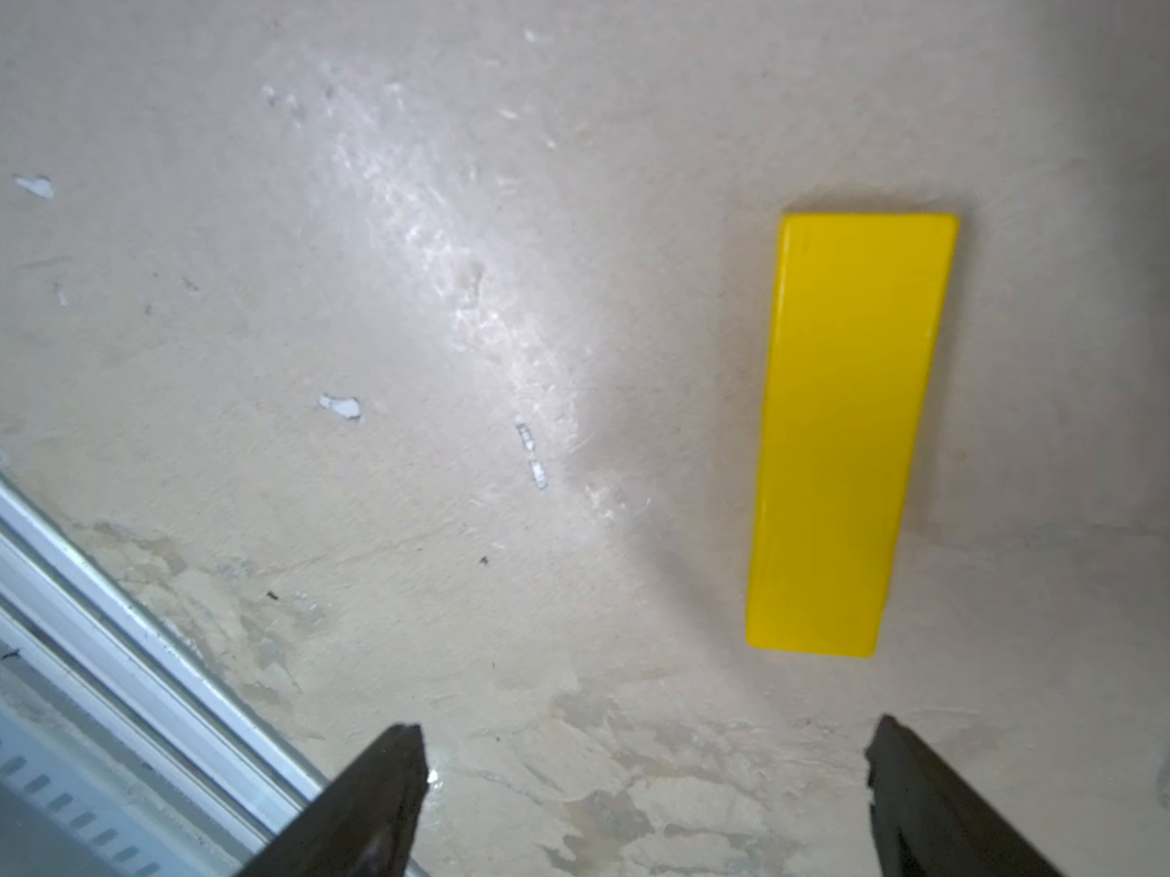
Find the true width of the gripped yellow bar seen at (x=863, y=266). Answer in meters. 0.029
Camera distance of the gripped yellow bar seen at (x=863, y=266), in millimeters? 96
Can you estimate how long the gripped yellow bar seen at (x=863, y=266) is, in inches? 3.5
